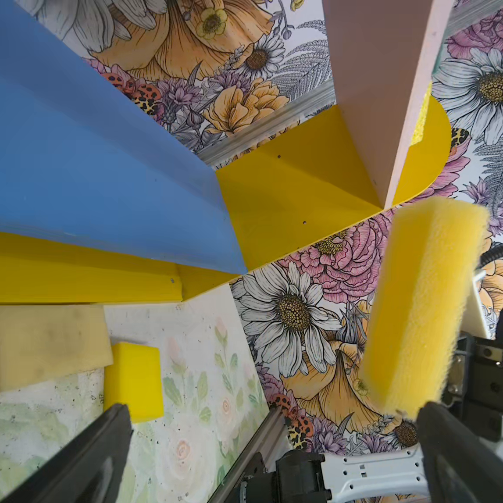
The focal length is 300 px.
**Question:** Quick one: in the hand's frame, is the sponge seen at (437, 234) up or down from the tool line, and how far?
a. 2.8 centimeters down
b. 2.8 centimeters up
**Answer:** b

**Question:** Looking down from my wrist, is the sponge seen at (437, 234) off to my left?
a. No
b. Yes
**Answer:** a

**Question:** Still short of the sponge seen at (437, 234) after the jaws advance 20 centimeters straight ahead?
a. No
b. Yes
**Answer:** a

